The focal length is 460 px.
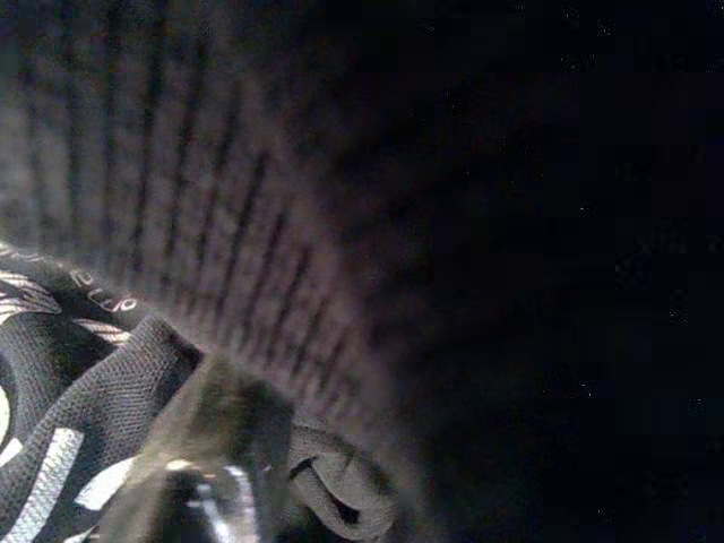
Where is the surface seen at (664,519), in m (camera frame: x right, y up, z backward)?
(0.039, -0.033, -0.059)

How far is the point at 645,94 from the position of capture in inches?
1.35

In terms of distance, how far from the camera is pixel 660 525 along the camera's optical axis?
0.193ft

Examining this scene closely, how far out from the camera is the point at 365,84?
37 mm

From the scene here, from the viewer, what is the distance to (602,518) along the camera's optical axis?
6.2 centimetres

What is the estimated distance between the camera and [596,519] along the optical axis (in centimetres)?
6.2

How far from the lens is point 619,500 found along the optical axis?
0.062 meters

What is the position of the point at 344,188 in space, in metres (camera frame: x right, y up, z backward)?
(-0.002, 0.007, -0.041)

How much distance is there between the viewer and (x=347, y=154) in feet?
0.132

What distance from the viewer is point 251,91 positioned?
3.9cm

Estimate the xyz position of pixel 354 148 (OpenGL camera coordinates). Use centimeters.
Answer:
(-0.1, 1.0, -4.0)

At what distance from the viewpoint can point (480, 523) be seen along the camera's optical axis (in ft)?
0.226
